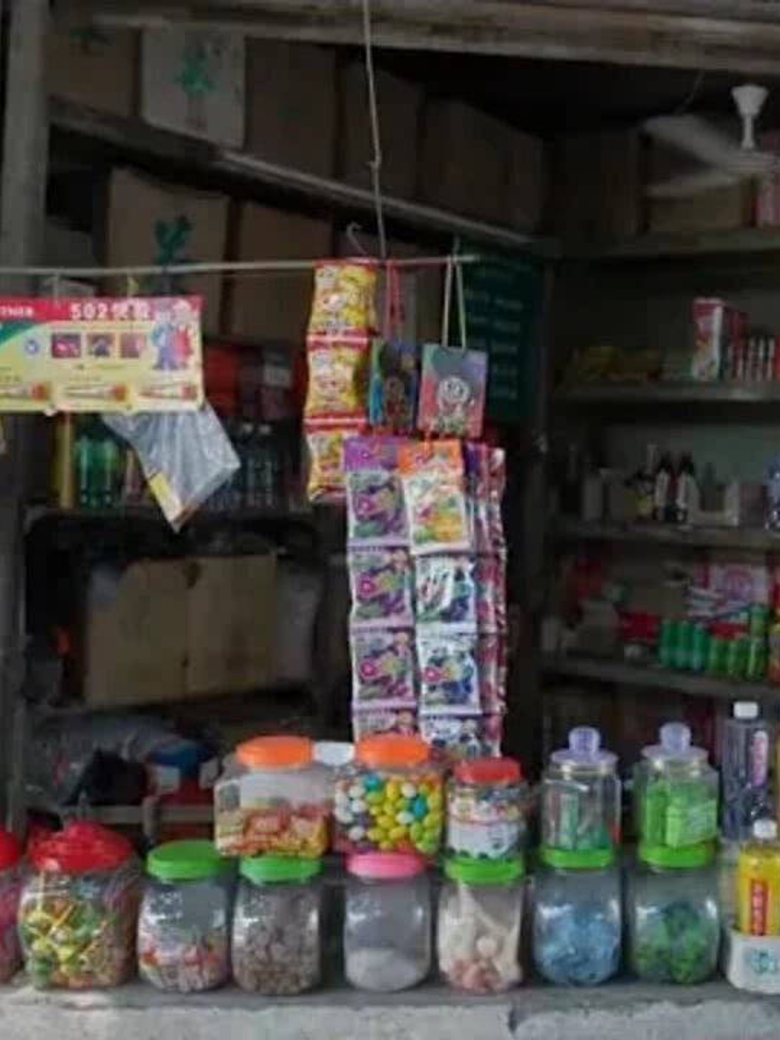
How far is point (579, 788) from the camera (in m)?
2.693
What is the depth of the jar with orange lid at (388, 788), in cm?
269.5
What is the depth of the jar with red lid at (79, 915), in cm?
259.2
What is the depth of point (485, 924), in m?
2.619
